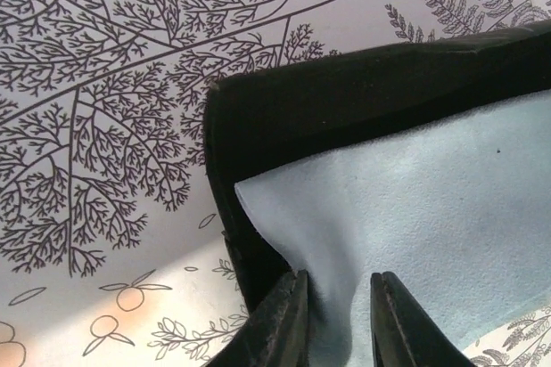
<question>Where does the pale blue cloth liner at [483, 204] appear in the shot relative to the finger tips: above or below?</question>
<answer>above</answer>
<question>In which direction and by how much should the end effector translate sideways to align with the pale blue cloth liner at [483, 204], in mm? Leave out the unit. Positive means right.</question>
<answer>+45</answer>
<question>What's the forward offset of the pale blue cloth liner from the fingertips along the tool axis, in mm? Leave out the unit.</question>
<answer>30</answer>
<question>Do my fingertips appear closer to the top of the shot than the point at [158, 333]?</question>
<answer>yes</answer>
